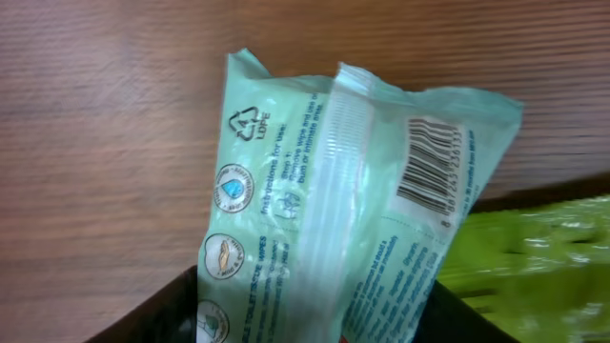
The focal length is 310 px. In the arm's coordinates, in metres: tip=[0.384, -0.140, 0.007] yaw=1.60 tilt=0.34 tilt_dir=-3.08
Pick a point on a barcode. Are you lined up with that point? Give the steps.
Barcode: at (429, 181)
Where the gripper would land: (302, 281)
Gap right in the image ≈ 0.030 m
Gap up in the image ≈ 0.034 m
Image right, in the arm's axes = (cos(yaw), sin(yaw)) = (cos(1.60), sin(1.60)) = (-0.029, 1.000)
Image up, in the arm's axes = (-sin(yaw), cos(yaw)) = (-1.000, -0.029)
Move = gap right × image right + gap up × image up = 0.030 × (-0.029, 1.000) + 0.034 × (-1.000, -0.029) = (-0.035, 0.029) m
Target = tip + move = (0.384, -0.140) + (-0.035, 0.029) = (0.349, -0.111) m
Length of the move = √((-0.035)² + 0.029²) = 0.045 m
Lined up (within 0.02 m)? 0.045 ≥ 0.02, so no
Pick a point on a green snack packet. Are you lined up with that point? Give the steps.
Green snack packet: at (526, 271)
Where the gripper would land: (302, 281)
Gap right in the image ≈ 0.074 m
Gap up in the image ≈ 0.001 m
Image right, in the arm's axes = (cos(yaw), sin(yaw)) = (cos(1.60), sin(1.60)) = (-0.029, 1.000)
Image up, in the arm's axes = (-sin(yaw), cos(yaw)) = (-1.000, -0.029)
Move = gap right × image right + gap up × image up = 0.074 × (-0.029, 1.000) + 0.001 × (-1.000, -0.029) = (-0.003, 0.074) m
Target = tip + move = (0.384, -0.140) + (-0.003, 0.074) = (0.381, -0.066) m
Length of the move = √((-0.003)² + 0.074²) = 0.074 m
Lined up (within 0.02 m)? 0.074 ≥ 0.02, so no
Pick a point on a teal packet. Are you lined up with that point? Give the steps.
Teal packet: at (358, 160)
Where the gripper would land: (302, 281)
Gap right in the image ≈ 0.013 m
Gap up in the image ≈ 0.040 m
Image right, in the arm's axes = (cos(yaw), sin(yaw)) = (cos(1.60), sin(1.60)) = (-0.029, 1.000)
Image up, in the arm's axes = (-sin(yaw), cos(yaw)) = (-1.000, -0.029)
Move = gap right × image right + gap up × image up = 0.013 × (-0.029, 1.000) + 0.040 × (-1.000, -0.029) = (-0.040, 0.012) m
Target = tip + move = (0.384, -0.140) + (-0.040, 0.012) = (0.344, -0.128) m
Length of the move = √((-0.040)² + 0.012²) = 0.042 m
Lined up (within 0.02 m)? 0.042 ≥ 0.02, so no
